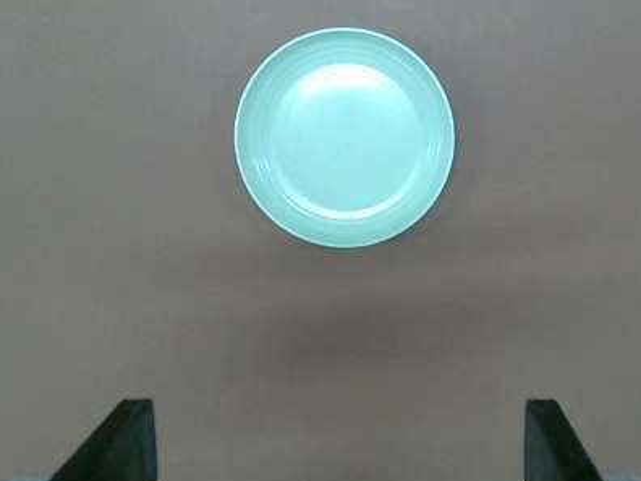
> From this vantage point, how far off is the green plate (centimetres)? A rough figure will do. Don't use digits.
fifty-eight centimetres
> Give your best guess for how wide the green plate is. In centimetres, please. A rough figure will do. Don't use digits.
twenty centimetres
